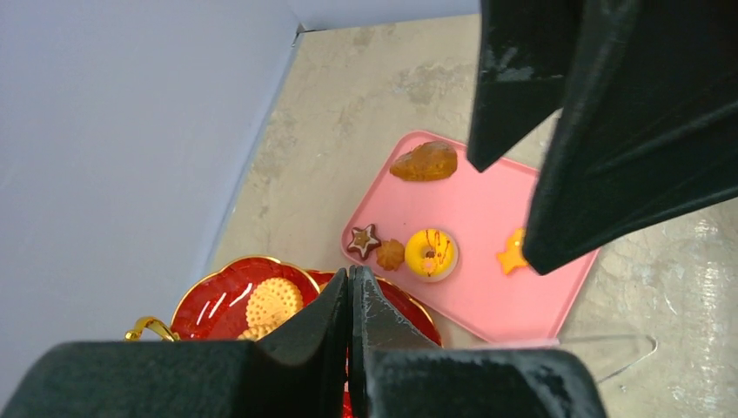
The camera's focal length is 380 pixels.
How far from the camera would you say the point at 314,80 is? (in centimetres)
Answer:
approximately 72 cm
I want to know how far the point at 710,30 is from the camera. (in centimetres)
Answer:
approximately 8 cm
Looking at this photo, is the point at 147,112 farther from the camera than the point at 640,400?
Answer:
yes
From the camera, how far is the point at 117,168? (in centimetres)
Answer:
approximately 53 cm
